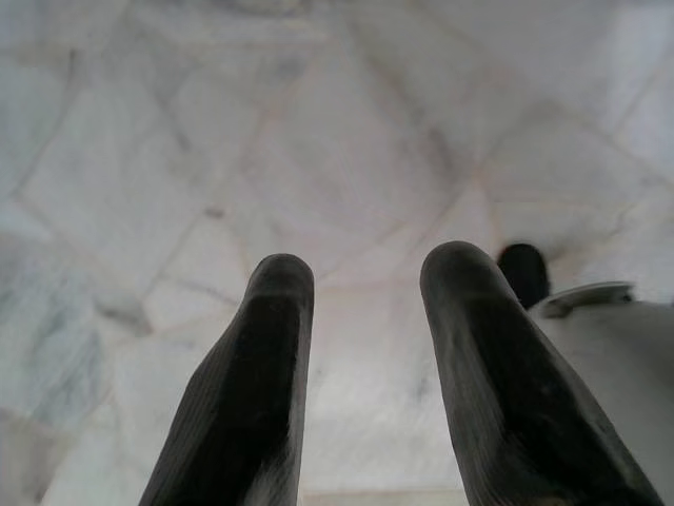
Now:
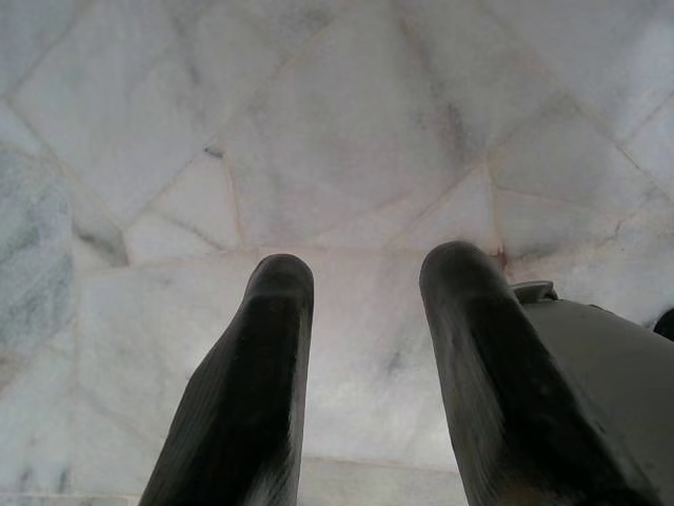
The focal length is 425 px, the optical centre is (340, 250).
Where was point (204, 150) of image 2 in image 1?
[204, 212]
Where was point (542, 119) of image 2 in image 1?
[526, 126]
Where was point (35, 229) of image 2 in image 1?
[60, 313]
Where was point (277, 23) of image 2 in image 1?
[253, 80]
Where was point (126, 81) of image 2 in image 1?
[121, 160]
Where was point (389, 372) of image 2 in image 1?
[418, 399]
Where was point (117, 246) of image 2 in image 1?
[138, 316]
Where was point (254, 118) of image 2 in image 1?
[246, 174]
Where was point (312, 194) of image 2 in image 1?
[314, 237]
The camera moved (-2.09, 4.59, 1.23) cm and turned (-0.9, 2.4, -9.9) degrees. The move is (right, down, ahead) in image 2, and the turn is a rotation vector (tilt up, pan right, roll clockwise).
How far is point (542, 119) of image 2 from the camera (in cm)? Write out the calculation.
Same point in image 1: (526, 126)
Lens distortion: small
Without the rotation = (526, 126) rotated by (0.9, -2.4, 9.9) degrees = (525, 153)
Parallax in y = 153 - 119 = 34 px
Pixels from centre = 153 - 250 = -97 px
Depth = (focal length * move down - pixels from centre * move ahead) / parallax = (425 * 4.59 - (-97) * 1.23) / 34 = (1950.75 - (-119.31)) / 34 = 2070.06 / 34 = 60.9 cm
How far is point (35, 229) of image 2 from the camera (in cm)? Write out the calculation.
Same point in image 1: (60, 313)
Lens distortion: small
Without the rotation = (60, 313) rotated by (0.9, -2.4, 9.9) degrees = (28, 256)
Parallax in y = 256 - 229 = 27 px
Pixels from centre = 256 - 250 = 6 px
Depth = (focal length * move down - pixels from centre * move ahead) / parallax = (425 * 4.59 - 6 * 1.23) / 27 = (1950.75 - 7.38) / 27 = 1943.37 / 27 = 72.0 cm
